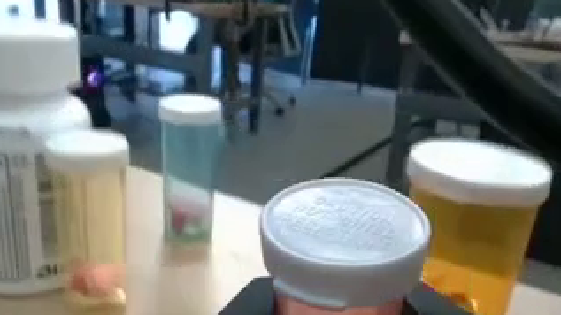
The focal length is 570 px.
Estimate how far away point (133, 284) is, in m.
0.221
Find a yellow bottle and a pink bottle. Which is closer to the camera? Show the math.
Yellow bottle: pixel (89, 153), depth ≈ 17.8 cm
Pink bottle: pixel (344, 230), depth ≈ 9.1 cm
Comparison: 9.1 < 17.8
Closer: pink bottle
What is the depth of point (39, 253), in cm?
19.8
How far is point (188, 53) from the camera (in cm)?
316.8
